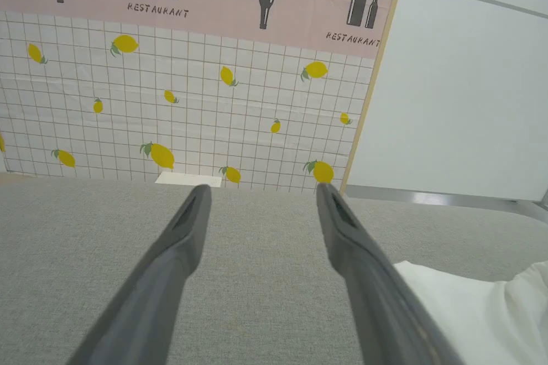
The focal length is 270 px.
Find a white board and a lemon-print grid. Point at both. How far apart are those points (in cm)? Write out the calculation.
White board: at (494, 73), depth ~ 102.6 cm
Lemon-print grid: at (212, 128), depth ~ 94.1 cm
Difference in the image plane ~ 111.8 cm
Depth difference = 102.6 - 94.1 = 8.5 cm
Straight-line distance = sqrt(difference in the image plane**2 + depth difference**2) = sqrt(111.8**2 + 8.5**2) = 112.1 cm
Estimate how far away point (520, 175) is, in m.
1.233
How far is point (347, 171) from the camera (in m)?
1.026
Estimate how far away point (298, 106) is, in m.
0.917
